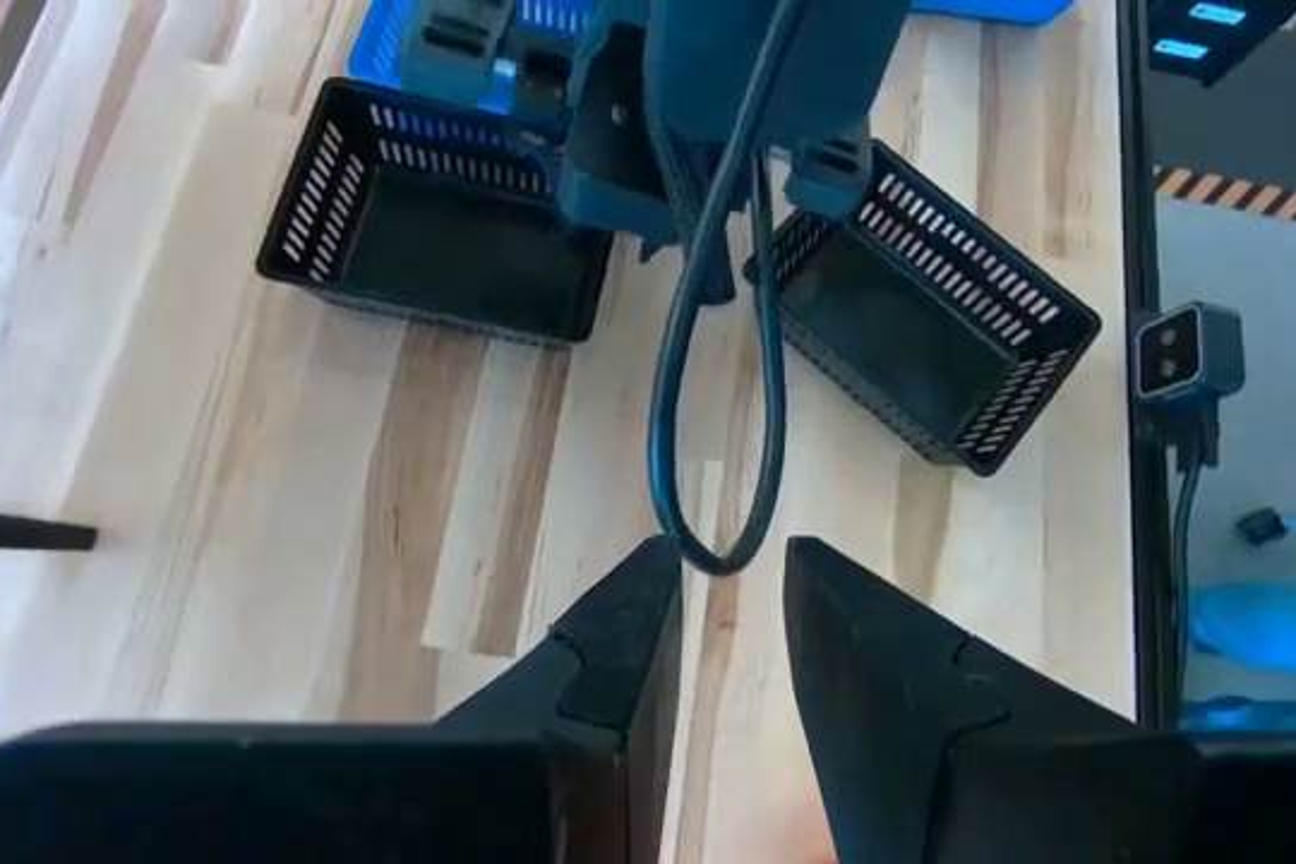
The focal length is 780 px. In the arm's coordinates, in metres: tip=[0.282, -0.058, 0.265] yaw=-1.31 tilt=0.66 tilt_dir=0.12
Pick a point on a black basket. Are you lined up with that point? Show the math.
Black basket: pixel (421, 231)
Where the gripper would land if lowered straight down: (635, 651)
Offset right in the picture ≈ -0.122 m
Offset up in the picture ≈ 0.221 m
Picture right, in the arm's axes = (cos(yaw), sin(yaw)) = (cos(-1.31), sin(-1.31)) = (0.258, -0.966)
Picture up, in the arm's axes = (-sin(yaw), cos(yaw)) = (0.966, 0.258)
Move = offset right * picture right + offset up * picture up = -0.122 * (0.258, -0.966) + 0.221 * (0.966, 0.258) = (0.182, 0.175) m
Goal = tip + move = (0.282, -0.058) + (0.182, 0.175) = (0.464, 0.117) m
Distance to move = sqrt(0.182^2 + 0.175^2) = 0.252 m
Lined up (within 0.02 m)? 0.252 >= 0.02, so no
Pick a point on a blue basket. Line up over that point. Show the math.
Blue basket: pixel (373, 49)
Where the gripper would land if lowered straight down: (635, 651)
Offset right in the picture ≈ -0.143 m
Offset up in the picture ≈ 0.294 m
Picture right, in the arm's axes = (cos(yaw), sin(yaw)) = (cos(-1.31), sin(-1.31)) = (0.258, -0.966)
Picture up, in the arm's axes = (-sin(yaw), cos(yaw)) = (0.966, 0.258)
Move = offset right * picture right + offset up * picture up = -0.143 * (0.258, -0.966) + 0.294 * (0.966, 0.258) = (0.247, 0.214) m
Goal = tip + move = (0.282, -0.058) + (0.247, 0.214) = (0.529, 0.156) m
Distance to move = sqrt(0.247^2 + 0.214^2) = 0.327 m
Lined up before the move (within 0.02 m)? 0.327 >= 0.02, so no
